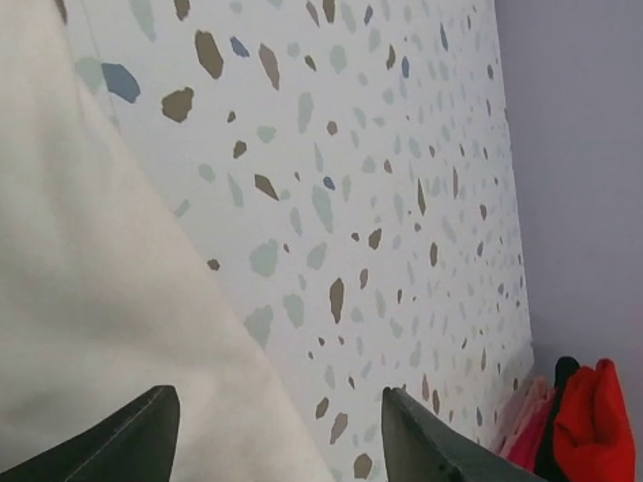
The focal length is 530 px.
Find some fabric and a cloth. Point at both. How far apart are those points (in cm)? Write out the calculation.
Fabric: pixel (596, 454), depth ≈ 45.6 cm
Cloth: pixel (36, 289), depth ≈ 16.1 cm
Difference across the image ≈ 35.9 cm
Depth difference = 45.6 − 16.1 = 29.5 cm
Total distance = √(difference across the image² + depth difference²) = √(35.9² + 29.5²) = 46.5 cm
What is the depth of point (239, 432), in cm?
22.1
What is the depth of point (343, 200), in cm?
30.3
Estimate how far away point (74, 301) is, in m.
0.171
